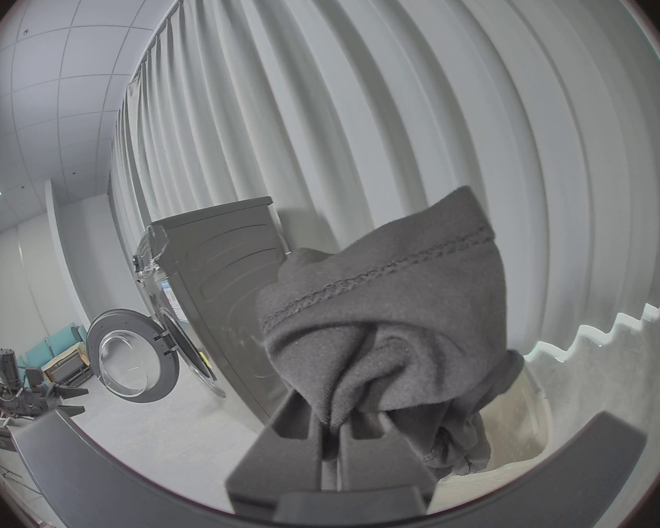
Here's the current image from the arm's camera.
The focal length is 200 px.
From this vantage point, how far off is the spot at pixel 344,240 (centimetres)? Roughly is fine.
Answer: The camera is 69 centimetres from the spot at pixel 344,240.
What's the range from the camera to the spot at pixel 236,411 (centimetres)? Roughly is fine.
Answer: The camera is 58 centimetres from the spot at pixel 236,411.
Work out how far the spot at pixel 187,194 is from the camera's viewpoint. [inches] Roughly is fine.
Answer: Around 41 inches.
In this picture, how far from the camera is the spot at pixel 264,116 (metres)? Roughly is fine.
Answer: About 0.65 metres from the camera.
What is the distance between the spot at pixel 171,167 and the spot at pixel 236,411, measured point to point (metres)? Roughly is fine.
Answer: Around 1.43 metres, point to point.
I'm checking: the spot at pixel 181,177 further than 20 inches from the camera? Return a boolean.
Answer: True
